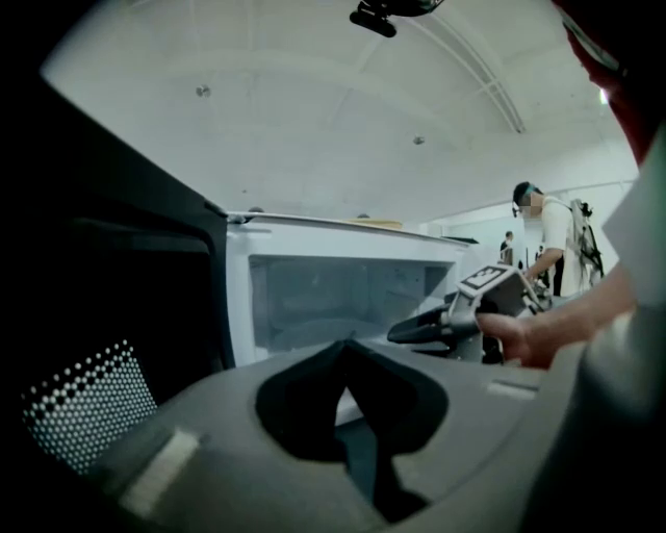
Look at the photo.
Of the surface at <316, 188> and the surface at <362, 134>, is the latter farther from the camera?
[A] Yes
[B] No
B
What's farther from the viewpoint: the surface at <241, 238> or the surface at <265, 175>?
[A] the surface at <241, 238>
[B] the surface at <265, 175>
B
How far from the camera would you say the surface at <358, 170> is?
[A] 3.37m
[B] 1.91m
A
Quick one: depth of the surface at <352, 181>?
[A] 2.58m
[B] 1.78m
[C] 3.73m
C
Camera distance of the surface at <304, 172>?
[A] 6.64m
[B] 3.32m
B
